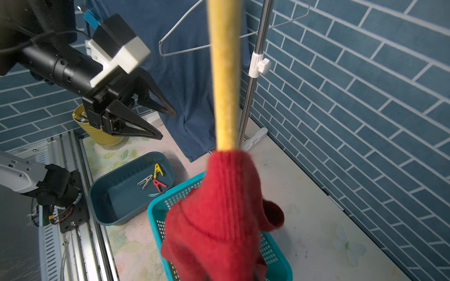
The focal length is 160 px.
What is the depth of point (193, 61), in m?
0.564
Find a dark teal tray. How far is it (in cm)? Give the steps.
Pixel: (119, 199)
Edge pixels: (118, 167), (143, 210)
Size in pixels = √((143 − 118)² + (210 − 167)²) = 50 px
True size ≈ 17.0 cm
Depth = focal length × true size / size in pixels = 160 × 17.0 / 50 = 54.4 cm
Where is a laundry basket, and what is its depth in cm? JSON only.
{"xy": [279, 267], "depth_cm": 41.4}
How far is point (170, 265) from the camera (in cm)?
37.7
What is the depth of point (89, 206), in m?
0.529
